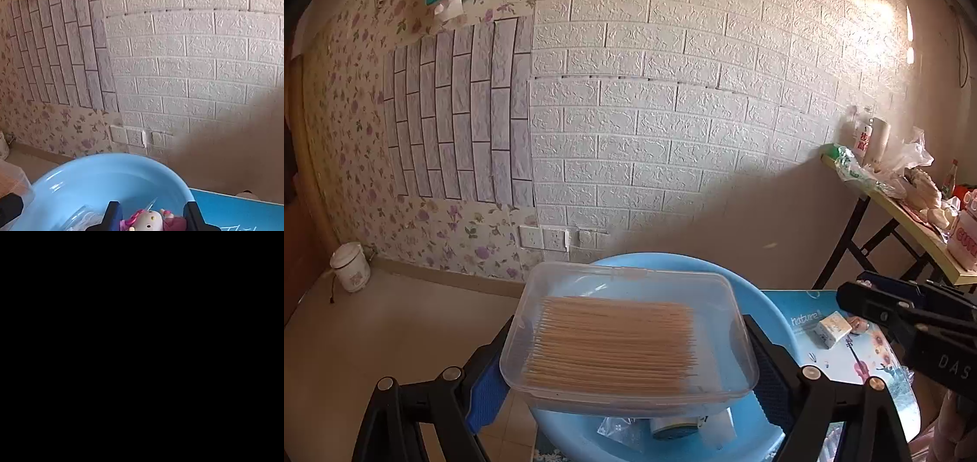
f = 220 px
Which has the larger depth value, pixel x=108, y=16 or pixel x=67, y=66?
Probably pixel x=67, y=66.

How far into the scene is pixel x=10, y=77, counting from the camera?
Roughly 1185 millimeters.

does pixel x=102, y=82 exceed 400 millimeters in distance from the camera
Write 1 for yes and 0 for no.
1

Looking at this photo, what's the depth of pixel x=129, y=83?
Depth: 849 millimeters.

